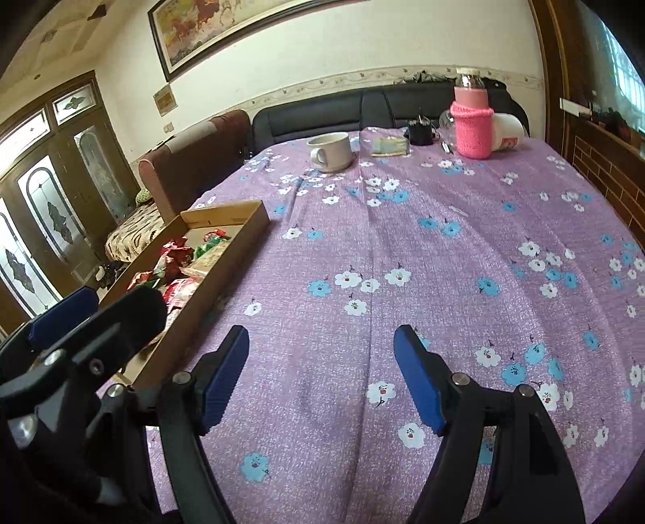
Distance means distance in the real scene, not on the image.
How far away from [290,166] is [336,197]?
0.795ft

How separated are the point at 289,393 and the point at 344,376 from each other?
0.04 m

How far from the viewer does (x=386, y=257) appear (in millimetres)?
251

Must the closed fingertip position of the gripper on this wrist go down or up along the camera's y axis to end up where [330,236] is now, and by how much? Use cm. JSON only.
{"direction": "up", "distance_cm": 7.3}

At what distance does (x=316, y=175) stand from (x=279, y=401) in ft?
1.33

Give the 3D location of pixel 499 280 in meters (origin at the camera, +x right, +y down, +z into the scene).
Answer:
(0.166, 0.013, 0.186)

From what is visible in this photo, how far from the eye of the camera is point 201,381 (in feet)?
0.23

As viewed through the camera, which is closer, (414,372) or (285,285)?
(414,372)

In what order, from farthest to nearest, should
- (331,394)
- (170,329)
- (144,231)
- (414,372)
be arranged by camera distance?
(144,231), (170,329), (331,394), (414,372)

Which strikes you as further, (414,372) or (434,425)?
(414,372)

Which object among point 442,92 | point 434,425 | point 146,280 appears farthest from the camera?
point 442,92

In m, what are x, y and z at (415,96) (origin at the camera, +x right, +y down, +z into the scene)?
(0.546, -0.977, 1.107)

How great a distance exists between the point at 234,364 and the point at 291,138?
163.5 centimetres

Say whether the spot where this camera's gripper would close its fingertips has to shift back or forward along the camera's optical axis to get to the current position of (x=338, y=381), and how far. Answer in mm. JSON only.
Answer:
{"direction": "forward", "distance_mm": 38}

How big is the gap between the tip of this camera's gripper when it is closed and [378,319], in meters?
0.09

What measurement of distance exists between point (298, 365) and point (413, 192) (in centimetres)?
26.4

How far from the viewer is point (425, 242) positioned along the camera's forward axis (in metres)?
0.25

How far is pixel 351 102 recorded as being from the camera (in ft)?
4.11

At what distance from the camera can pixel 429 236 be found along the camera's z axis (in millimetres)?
258

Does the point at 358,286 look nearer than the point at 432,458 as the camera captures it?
No

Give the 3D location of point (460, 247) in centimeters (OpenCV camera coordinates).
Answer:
(14.8, -2.0, 23.2)

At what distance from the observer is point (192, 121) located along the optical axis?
1.82m

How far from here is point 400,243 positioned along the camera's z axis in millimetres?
261

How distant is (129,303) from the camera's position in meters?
0.06

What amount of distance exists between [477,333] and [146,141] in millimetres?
3273

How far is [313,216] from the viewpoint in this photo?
34.3 centimetres

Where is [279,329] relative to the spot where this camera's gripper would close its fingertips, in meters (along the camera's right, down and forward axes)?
(-0.038, 0.021, 0.087)
